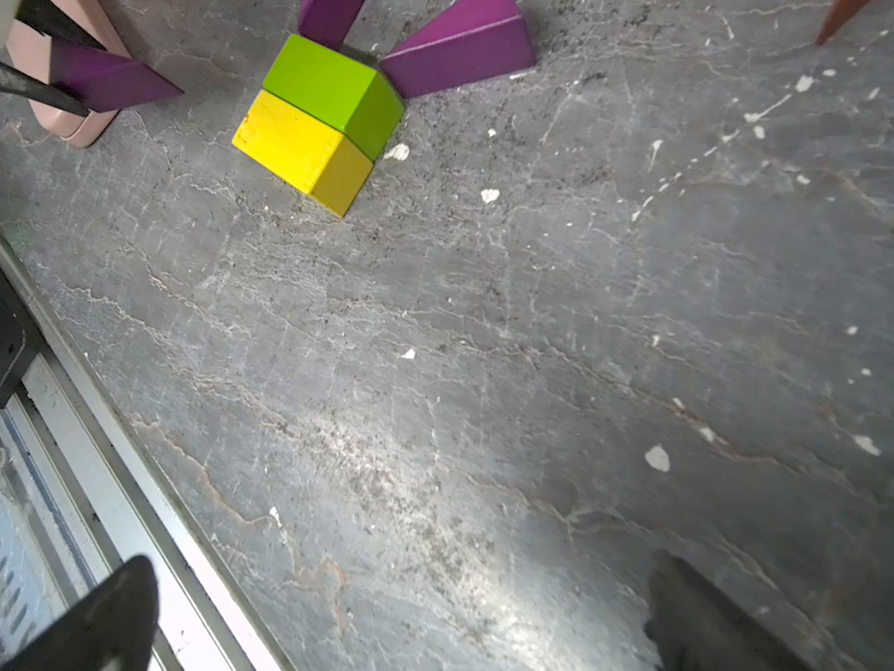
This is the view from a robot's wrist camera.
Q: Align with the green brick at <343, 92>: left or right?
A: Left, I think.
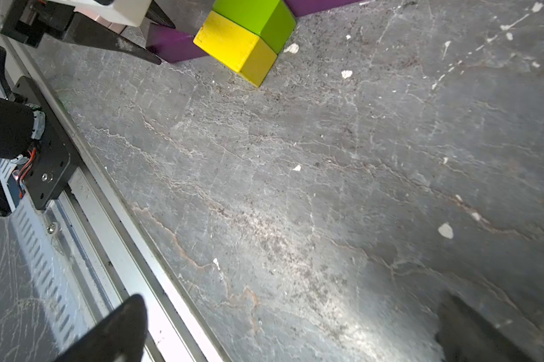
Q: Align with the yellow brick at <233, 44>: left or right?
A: Left, I think.
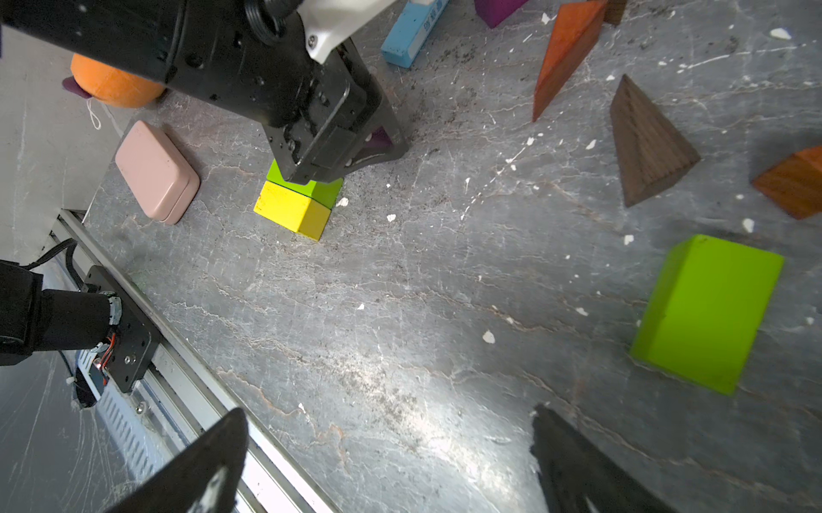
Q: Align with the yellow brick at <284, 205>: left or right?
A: Left, I think.
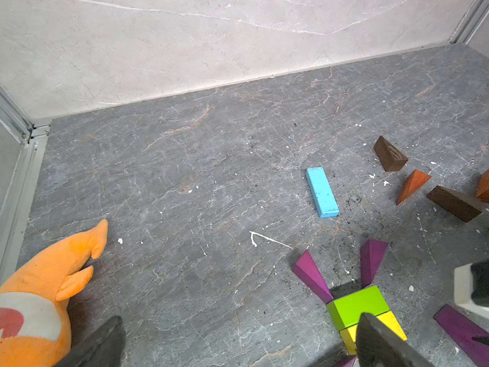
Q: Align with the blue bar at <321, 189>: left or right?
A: Right, I think.
